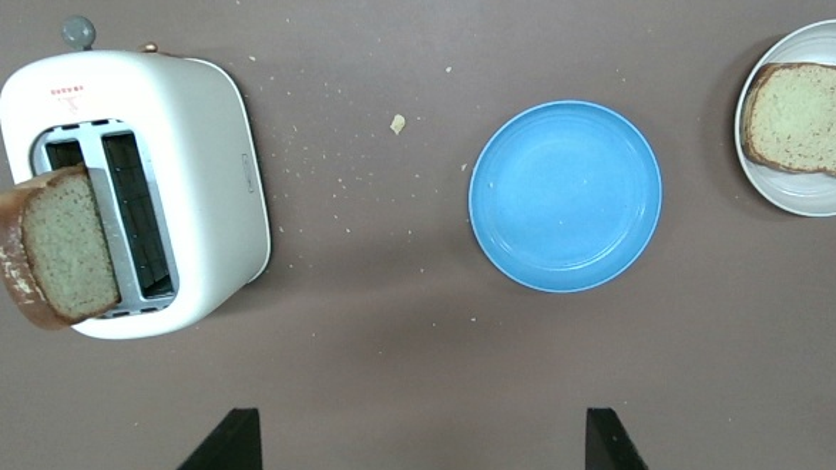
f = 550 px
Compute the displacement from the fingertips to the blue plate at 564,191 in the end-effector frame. Looks like 4.7 inches to the right, 1.8 inches up and 16.6 inches forward.
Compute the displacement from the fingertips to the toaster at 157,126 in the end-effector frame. Looks like 8.4 inches to the left, 4.1 inches up and 9.8 inches forward.
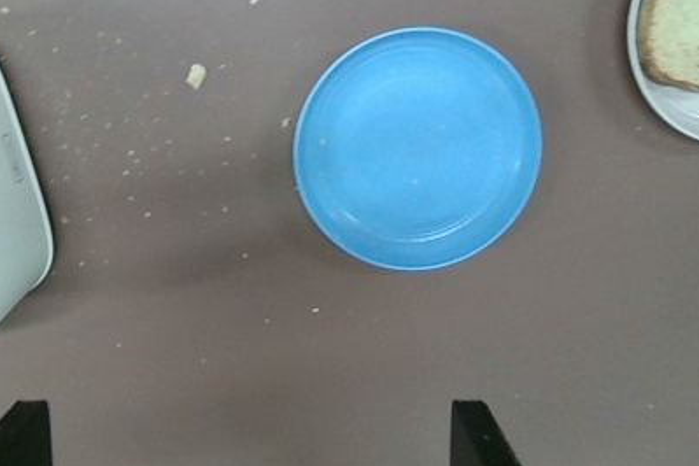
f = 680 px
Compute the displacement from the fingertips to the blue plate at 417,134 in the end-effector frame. Looks like 4.3 inches to the right, 1.9 inches up and 15.7 inches forward.
